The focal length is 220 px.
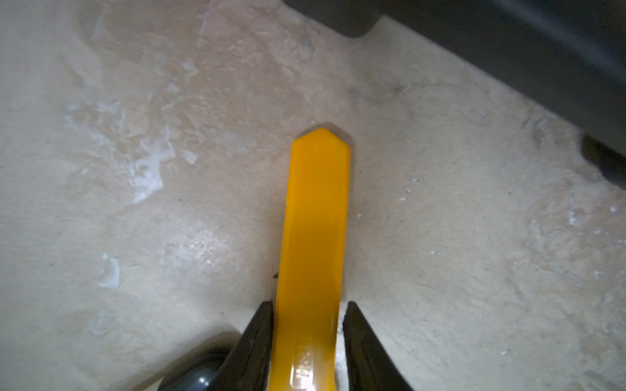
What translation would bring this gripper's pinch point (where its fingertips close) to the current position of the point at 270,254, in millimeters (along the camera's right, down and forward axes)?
(-18, -25, 1)

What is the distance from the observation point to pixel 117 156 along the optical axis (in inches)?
3.35

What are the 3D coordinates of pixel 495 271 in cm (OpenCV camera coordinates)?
(9.2, 3.7, 10.8)

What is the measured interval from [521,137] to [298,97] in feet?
0.34

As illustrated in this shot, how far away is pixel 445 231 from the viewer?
0.10 m

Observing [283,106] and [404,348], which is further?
[404,348]

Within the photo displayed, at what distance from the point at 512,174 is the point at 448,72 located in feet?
0.18

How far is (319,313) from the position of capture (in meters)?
0.08

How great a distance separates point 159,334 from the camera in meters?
0.10

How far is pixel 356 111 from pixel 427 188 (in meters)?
0.05

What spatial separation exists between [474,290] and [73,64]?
0.19 m

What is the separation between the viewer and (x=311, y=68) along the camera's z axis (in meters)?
0.09

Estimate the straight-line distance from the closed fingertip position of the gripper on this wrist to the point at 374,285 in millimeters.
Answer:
32

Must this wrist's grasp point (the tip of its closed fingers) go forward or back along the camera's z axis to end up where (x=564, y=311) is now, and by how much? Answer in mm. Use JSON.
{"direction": "forward", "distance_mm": 21}

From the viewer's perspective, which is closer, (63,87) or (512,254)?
(63,87)

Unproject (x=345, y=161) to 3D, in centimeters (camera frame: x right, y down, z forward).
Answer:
(1.3, -1.1, 8.5)

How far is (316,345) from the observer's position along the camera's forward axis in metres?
0.08

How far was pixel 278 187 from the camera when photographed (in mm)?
93

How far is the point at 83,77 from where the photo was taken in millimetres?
80

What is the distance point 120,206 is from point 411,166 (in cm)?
12.2

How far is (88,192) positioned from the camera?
86 millimetres

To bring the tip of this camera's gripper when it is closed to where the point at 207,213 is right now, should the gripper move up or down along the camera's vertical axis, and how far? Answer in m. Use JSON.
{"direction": "up", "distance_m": 0.042}

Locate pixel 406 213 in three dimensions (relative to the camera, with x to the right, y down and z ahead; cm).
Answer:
(4.4, 0.9, 9.9)

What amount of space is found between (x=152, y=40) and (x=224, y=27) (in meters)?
0.03
